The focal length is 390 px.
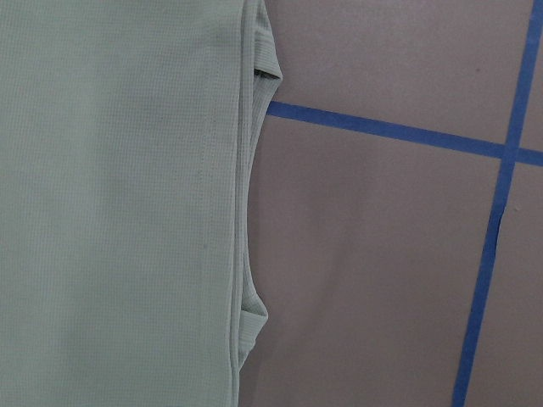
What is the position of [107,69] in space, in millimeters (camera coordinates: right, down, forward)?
(-107, -86, 253)

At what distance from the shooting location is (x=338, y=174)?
0.268 meters

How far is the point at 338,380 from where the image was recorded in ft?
0.898

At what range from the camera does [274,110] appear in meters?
0.264

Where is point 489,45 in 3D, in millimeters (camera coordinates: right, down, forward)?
(149, -108, 269)

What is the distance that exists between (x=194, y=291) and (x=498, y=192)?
0.218 m

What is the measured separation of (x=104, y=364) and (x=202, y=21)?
23.0 cm

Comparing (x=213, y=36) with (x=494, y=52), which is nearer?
(x=213, y=36)

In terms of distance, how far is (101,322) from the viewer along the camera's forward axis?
256 mm

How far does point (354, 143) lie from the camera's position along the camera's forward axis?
26.8cm

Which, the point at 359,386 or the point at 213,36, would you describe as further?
the point at 359,386

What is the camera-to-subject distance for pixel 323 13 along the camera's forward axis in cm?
26.3

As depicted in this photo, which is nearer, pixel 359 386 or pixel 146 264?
pixel 146 264

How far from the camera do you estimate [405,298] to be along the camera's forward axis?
0.273m

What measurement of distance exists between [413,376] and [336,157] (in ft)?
0.535

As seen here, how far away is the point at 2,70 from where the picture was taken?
25.3 centimetres

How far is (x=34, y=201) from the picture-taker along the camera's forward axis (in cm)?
25.5

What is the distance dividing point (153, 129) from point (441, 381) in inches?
10.32

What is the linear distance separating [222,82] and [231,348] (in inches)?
6.73

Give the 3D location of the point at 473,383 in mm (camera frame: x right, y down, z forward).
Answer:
(142, 129, 277)

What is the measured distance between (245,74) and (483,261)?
20.7cm
